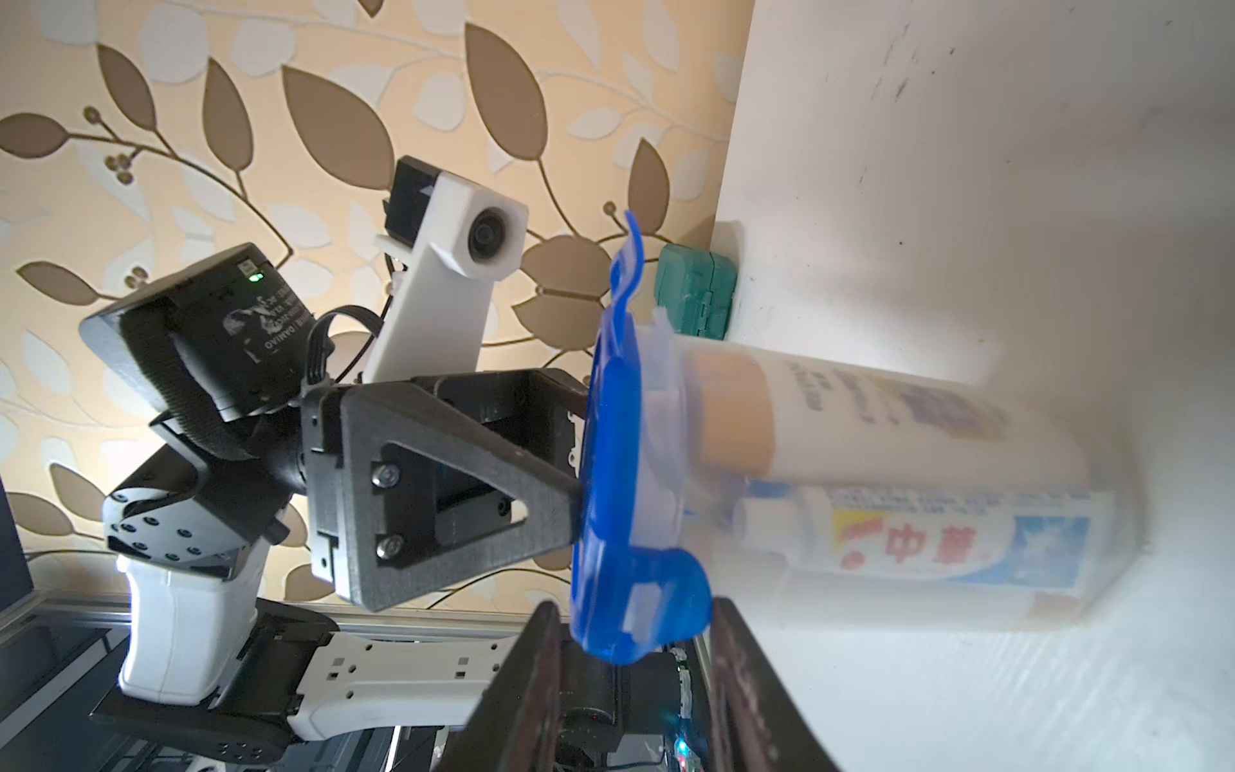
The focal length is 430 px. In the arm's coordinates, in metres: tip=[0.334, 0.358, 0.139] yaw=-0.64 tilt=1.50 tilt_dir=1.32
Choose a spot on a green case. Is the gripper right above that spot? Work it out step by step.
Green case: at (696, 277)
Spot straight below the gripper: (628, 625)
Gap right in the image ≈ -0.132 m (measured parallel to the ground, though from here the point appears right of the landing spot)
Gap up in the image ≈ 0.311 m
Image right, in the arm's axes = (cos(yaw), sin(yaw)) = (cos(-0.64), sin(-0.64)) = (0.802, -0.597)
Image up, in the arm's axes = (-sin(yaw), cos(yaw)) = (0.597, 0.802)
Move = gap right × image right + gap up × image up = -0.132 × (0.802, -0.597) + 0.311 × (0.597, 0.802) = (0.080, 0.328) m
Goal = tip + move = (0.334, 0.358) + (0.080, 0.328) = (0.414, 0.686) m
Distance to move = √(0.080² + 0.328²) = 0.338 m
Lined up (within 0.02 m)? 0.338 ≥ 0.02, so no
